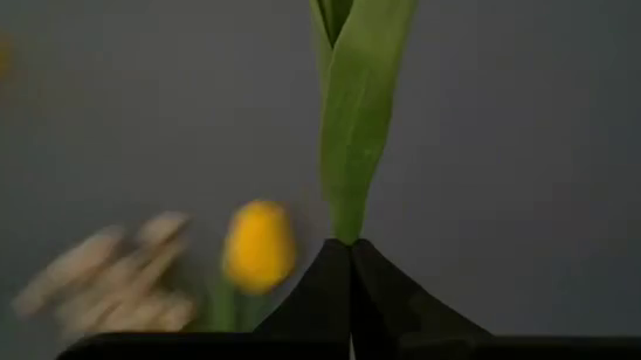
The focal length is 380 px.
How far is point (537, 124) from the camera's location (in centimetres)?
19.2

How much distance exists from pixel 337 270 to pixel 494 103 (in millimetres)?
158

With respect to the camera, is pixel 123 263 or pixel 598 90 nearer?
pixel 598 90

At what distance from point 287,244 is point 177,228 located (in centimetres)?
9.0

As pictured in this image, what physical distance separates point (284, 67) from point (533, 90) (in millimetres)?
145

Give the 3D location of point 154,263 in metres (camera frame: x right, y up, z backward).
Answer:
(-0.110, -0.056, -0.249)

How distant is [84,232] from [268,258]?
0.597ft

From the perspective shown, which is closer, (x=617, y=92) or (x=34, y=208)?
(x=617, y=92)

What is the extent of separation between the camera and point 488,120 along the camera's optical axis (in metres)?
0.20

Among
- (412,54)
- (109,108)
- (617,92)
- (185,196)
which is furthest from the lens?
(109,108)

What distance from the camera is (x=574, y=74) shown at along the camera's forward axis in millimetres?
188

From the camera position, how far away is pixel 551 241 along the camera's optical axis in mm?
185

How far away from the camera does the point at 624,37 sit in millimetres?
182

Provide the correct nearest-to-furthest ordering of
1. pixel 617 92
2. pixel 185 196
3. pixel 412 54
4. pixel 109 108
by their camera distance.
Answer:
1. pixel 617 92
2. pixel 412 54
3. pixel 185 196
4. pixel 109 108

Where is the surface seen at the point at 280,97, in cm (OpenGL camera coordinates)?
(-2.6, 5.3, -24.7)

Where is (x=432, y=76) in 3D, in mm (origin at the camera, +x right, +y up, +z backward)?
(62, 57, -213)

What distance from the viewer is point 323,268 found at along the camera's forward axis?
84 mm

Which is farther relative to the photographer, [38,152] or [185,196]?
[38,152]

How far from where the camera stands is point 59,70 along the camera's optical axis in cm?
32.9

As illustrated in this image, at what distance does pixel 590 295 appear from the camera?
6.97 inches

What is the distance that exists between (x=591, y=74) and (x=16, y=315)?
450mm

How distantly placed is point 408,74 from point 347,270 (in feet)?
0.54

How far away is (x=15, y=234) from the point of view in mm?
330
